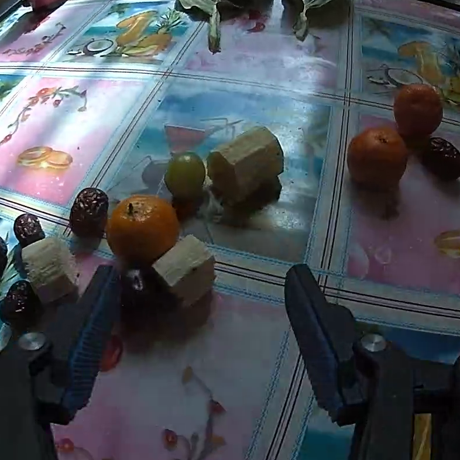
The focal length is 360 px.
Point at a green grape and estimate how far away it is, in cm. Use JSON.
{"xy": [186, 168], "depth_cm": 19.9}
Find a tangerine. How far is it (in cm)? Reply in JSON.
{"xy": [141, 223], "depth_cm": 16.7}
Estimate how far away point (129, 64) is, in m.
0.308
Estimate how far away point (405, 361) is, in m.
0.065
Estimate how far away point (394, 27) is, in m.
0.301
